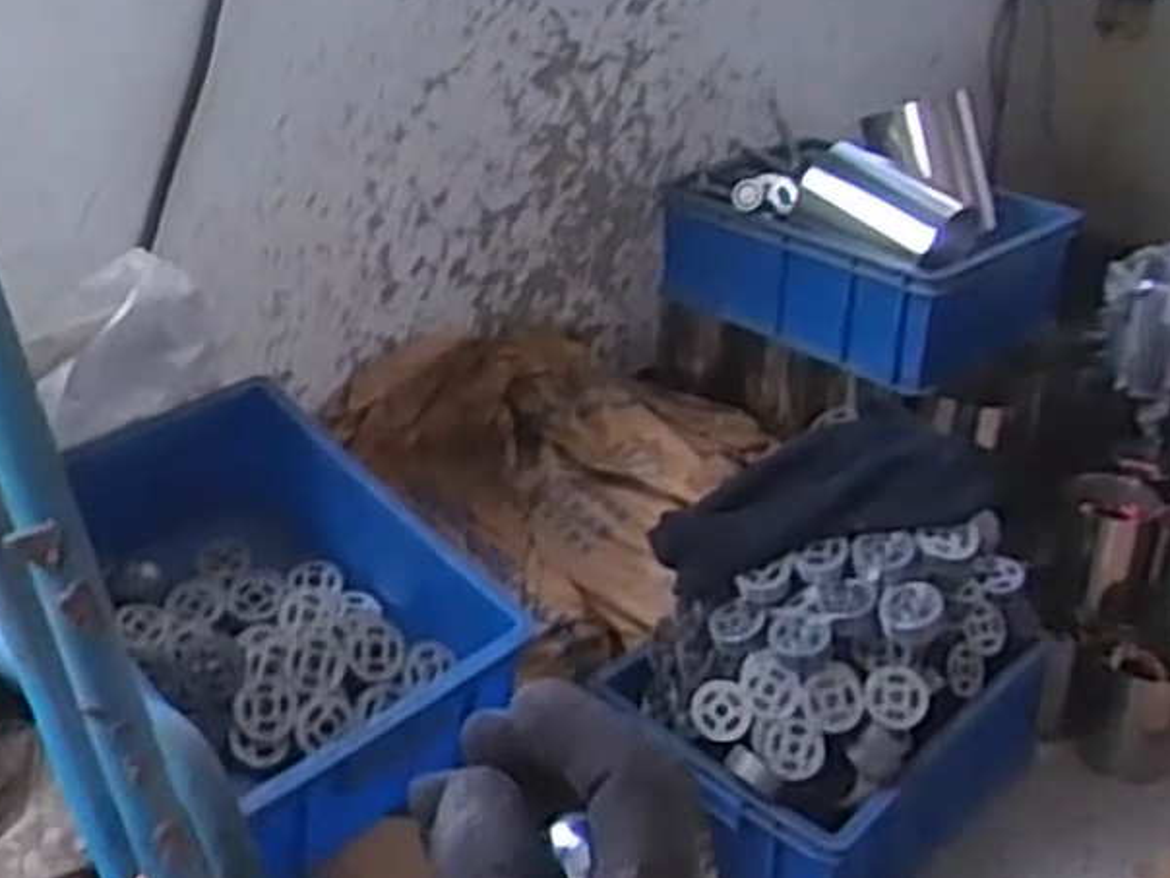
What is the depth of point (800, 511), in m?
1.219
